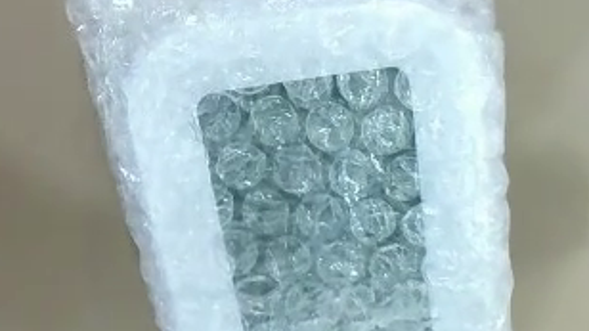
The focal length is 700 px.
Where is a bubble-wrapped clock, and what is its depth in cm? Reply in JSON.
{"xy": [303, 108], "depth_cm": 12.9}
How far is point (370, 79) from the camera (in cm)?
12.7
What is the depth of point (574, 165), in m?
0.197
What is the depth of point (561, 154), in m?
0.196
